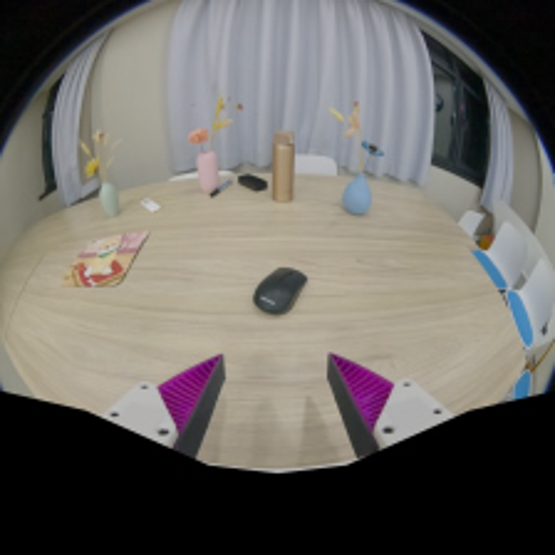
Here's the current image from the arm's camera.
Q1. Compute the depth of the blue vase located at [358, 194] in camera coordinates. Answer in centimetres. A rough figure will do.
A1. About 54 cm.

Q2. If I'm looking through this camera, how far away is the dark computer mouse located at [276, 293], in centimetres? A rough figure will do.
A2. About 33 cm.

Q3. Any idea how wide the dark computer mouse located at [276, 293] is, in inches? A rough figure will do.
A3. About 2 in.

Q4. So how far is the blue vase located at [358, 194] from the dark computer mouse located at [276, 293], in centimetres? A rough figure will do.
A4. About 40 cm.

